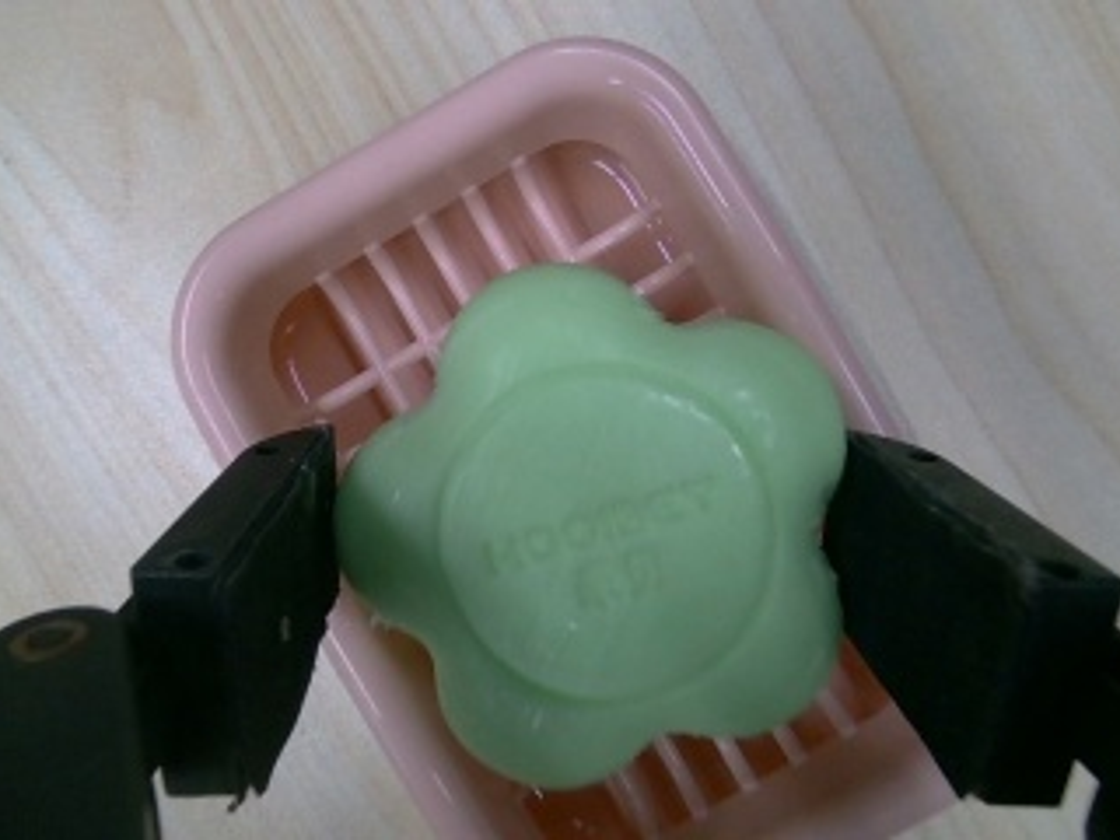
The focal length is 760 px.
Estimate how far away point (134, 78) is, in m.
0.142
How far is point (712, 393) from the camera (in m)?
0.073
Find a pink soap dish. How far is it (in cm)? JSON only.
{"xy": [565, 166], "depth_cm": 11.4}
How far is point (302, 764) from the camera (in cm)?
14.2
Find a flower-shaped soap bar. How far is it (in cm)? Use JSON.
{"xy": [582, 509], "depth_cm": 7.3}
